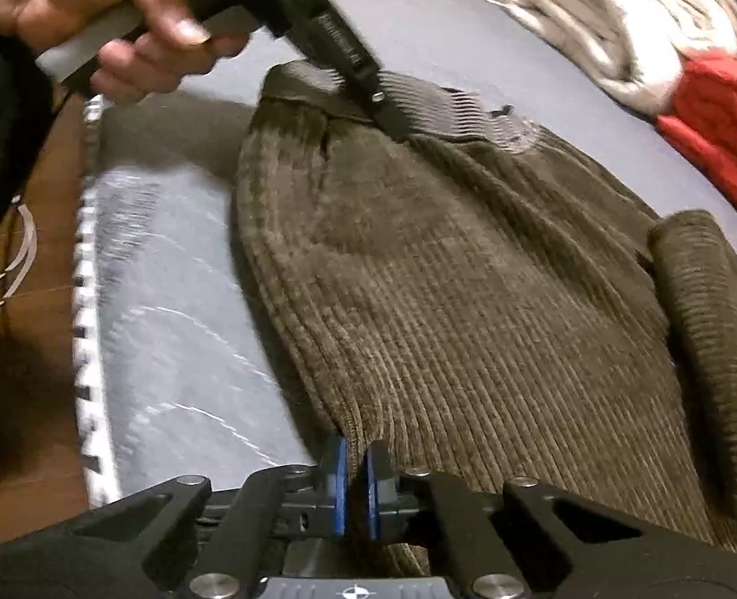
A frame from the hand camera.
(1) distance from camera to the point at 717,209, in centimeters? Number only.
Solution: 65.9
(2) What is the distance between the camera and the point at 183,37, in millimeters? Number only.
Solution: 212
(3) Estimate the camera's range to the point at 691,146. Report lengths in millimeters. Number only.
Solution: 786
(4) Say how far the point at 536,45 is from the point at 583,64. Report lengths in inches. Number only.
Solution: 4.6
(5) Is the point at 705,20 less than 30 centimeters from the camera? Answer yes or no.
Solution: No
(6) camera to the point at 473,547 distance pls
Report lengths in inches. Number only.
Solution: 2.6
